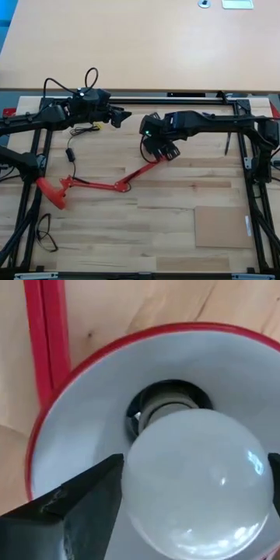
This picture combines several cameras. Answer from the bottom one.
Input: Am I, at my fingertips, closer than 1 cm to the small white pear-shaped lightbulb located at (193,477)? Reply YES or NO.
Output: NO
